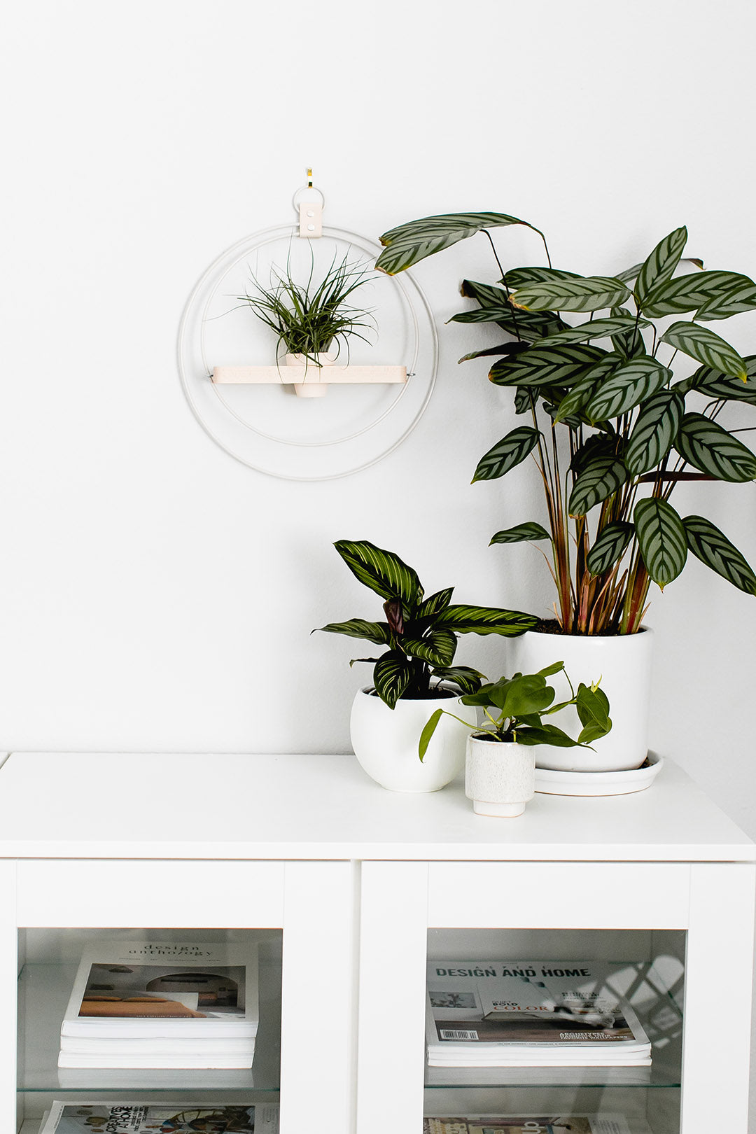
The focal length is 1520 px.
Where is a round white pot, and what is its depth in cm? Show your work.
Position in the image: (614, 683)
Endpoints: (562, 634), (631, 766)
Apparent size = √((631 − 562)² + (766 − 634)²) = 149 px
Physical size ≈ 16.6 cm
Depth = focal length × physical size ÷ apparent size = 1520 × 16.6 ÷ 149 = 169.3 cm
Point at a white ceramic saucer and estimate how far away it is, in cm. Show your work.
Position in the image: (598, 780)
Endpoints: (535, 786), (657, 775)
Apparent size = √((657 − 535)² + (786 − 775)²) = 122 px
Physical size ≈ 13.6 cm
Depth = focal length × physical size ÷ apparent size = 1520 × 13.6 ÷ 122 = 169.4 cm
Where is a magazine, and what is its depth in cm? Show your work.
Position in the image: (530, 1015)
Endpoints: (426, 1008), (640, 1024)
Apparent size = √((640 − 426)² + (1024 − 1008)²) = 215 px
Physical size ≈ 22.2 cm
Depth = focal length × physical size ÷ apparent size = 1520 × 22.2 ÷ 215 = 156.9 cm
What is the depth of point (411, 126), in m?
1.800
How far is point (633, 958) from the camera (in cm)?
156.6
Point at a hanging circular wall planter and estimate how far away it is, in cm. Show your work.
Position in the image: (269, 381)
Endpoints: (187, 304), (418, 415)
Apparent size = √((418 − 187)² + (415 − 304)²) = 256 px
Physical size ≈ 30.5 cm
Depth = focal length × physical size ÷ apparent size = 1520 × 30.5 ÷ 256 = 181.1 cm
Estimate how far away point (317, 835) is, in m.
1.554
